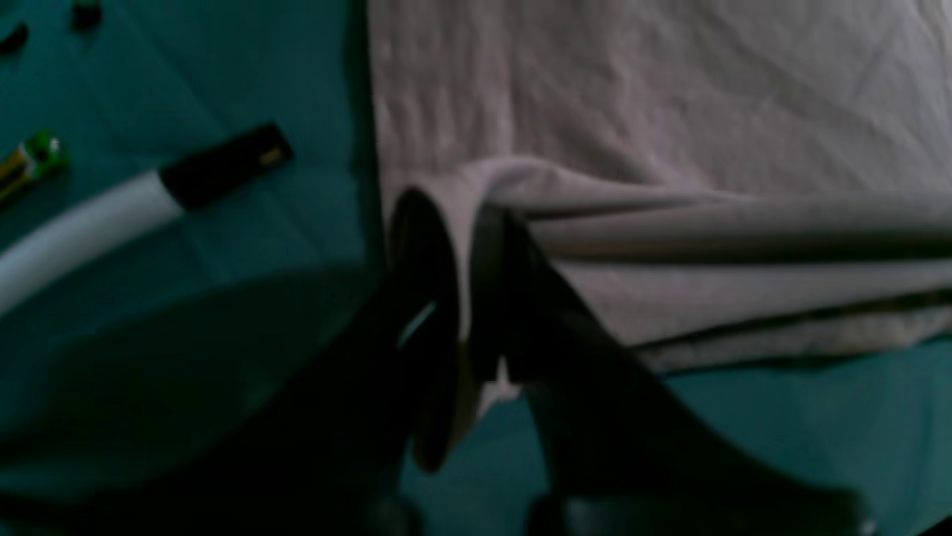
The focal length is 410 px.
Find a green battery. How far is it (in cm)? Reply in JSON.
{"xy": [38, 158], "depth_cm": 13.5}
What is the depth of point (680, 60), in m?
0.18
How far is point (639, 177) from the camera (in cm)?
16.1
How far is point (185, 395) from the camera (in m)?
0.14
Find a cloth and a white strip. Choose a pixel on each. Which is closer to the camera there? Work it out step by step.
Cloth: at (709, 138), depth ~ 17.4 cm
White strip: at (137, 207), depth ~ 13.6 cm
Comparison: 13.6 < 17.4
Closer: white strip
